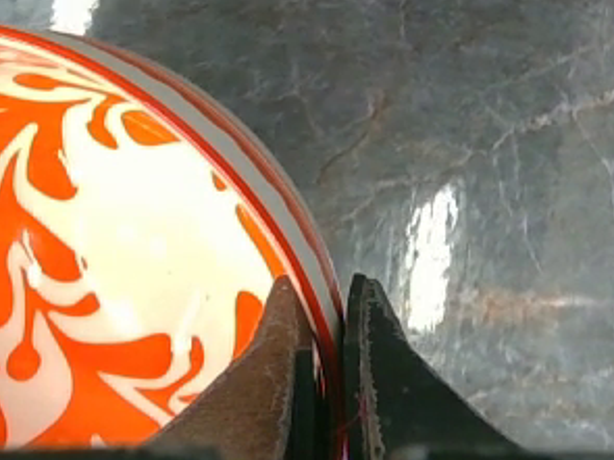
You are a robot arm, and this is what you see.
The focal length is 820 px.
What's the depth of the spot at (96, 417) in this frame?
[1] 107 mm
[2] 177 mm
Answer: 2
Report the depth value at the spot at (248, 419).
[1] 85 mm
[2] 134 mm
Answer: 1
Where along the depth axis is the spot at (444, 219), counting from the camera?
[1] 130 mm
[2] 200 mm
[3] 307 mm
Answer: 2
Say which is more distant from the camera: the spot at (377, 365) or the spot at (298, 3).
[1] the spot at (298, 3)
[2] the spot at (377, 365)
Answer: 1
